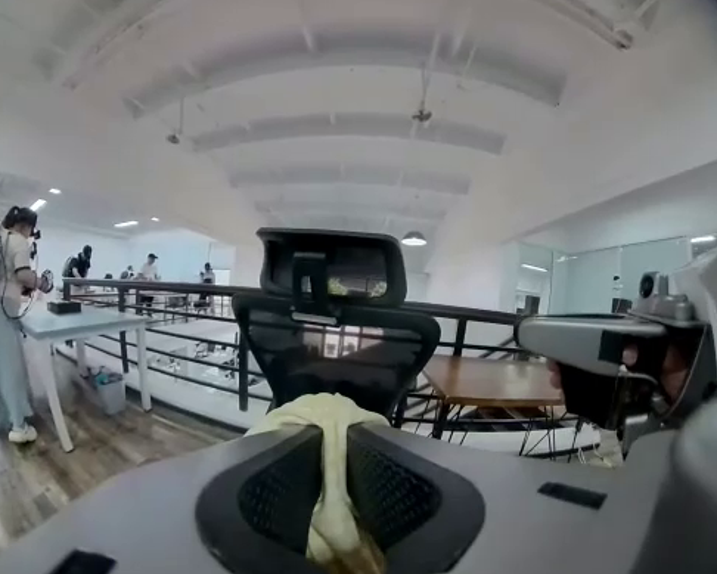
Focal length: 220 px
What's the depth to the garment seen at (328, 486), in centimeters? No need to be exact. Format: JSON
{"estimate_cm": 8}
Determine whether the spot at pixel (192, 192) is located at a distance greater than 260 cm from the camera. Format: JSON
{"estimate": true}
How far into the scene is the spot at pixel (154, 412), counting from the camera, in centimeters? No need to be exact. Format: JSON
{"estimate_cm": 113}
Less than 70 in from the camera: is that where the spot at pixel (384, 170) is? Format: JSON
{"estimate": false}
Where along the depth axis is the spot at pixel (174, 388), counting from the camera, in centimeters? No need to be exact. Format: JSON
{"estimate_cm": 142}
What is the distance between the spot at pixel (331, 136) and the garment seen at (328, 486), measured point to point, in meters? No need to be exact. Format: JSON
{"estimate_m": 4.22}
